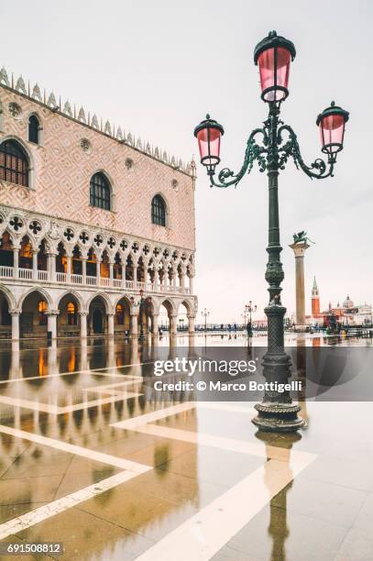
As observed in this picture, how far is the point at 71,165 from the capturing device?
31.2 meters

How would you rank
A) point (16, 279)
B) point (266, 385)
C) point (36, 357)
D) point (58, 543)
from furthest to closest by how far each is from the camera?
point (16, 279) → point (36, 357) → point (266, 385) → point (58, 543)

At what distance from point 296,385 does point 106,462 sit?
5.24m

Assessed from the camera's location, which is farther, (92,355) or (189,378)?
(92,355)

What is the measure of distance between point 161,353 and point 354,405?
1109cm

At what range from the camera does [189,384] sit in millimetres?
8398

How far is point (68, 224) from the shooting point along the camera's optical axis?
100.0 ft

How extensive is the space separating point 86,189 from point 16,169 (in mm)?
6079

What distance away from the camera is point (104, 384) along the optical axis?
332 inches

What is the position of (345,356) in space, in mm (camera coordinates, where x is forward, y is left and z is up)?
(13727, -5576, -2659)

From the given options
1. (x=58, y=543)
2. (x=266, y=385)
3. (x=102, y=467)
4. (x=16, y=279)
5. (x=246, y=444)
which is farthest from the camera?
(x=16, y=279)

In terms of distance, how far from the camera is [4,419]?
222 inches

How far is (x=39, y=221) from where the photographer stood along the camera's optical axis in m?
28.3

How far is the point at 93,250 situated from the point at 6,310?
8.31 meters

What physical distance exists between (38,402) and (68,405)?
630 millimetres

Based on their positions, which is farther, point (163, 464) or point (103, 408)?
point (103, 408)

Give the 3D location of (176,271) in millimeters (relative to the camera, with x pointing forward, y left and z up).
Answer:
(41906, 1082, 935)

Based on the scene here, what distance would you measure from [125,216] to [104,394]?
30.0m

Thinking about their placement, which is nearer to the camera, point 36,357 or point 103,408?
point 103,408

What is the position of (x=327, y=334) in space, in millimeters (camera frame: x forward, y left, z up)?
(33688, -12182, -4628)

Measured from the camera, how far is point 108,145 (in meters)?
34.8

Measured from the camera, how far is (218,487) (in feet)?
10.6

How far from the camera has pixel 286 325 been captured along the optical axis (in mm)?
61688
